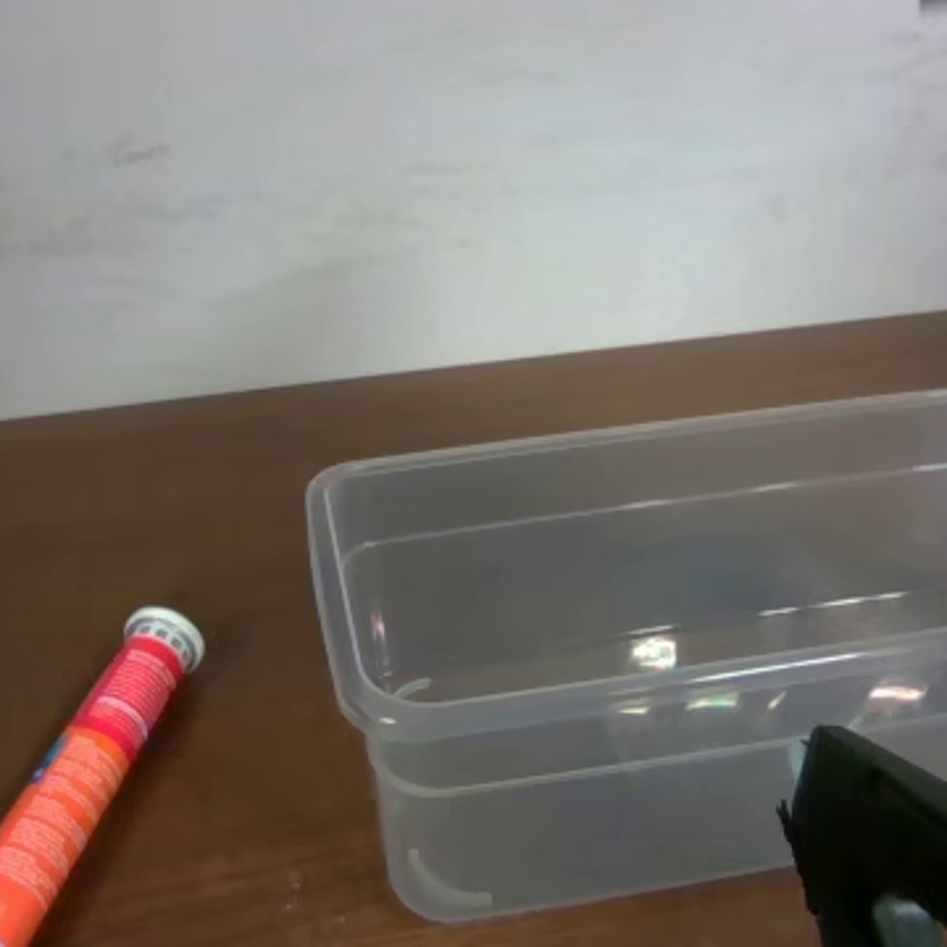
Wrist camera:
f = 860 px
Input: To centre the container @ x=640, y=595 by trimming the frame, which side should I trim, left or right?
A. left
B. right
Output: A.
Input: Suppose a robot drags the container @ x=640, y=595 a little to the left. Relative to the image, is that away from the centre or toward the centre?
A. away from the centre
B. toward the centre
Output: B.
